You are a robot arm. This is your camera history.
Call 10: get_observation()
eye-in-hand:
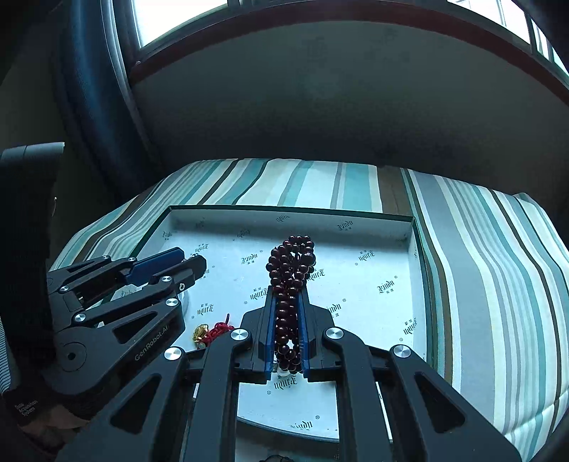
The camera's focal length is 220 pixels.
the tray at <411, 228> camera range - 21.0 centimeters.
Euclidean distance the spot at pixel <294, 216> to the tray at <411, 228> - 13.4 centimeters.
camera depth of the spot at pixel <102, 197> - 60.2 centimeters.
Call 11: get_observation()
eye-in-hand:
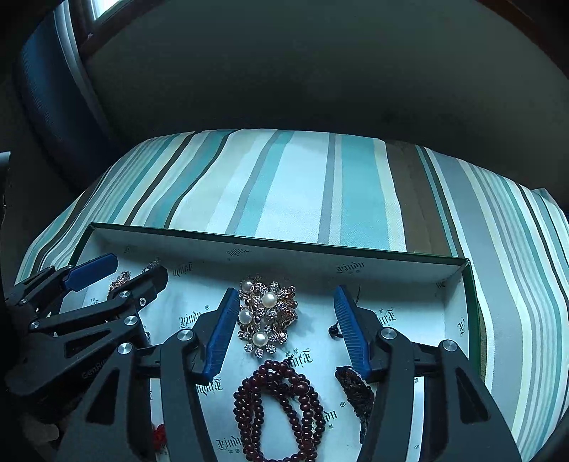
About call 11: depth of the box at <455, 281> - 11.0 centimeters.
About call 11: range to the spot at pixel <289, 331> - 12.7 centimeters.
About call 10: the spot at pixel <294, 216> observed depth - 25.0 centimeters.
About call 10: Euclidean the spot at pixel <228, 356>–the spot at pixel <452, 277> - 23.5 centimeters.
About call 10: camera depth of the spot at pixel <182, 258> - 17.3 centimeters.
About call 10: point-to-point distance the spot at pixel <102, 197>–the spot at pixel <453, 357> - 101.2 centimeters.
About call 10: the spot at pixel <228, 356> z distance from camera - 6.4 centimeters.
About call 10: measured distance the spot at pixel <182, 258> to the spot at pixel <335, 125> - 56.2 centimeters.
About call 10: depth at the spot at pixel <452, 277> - 18.7 centimeters.
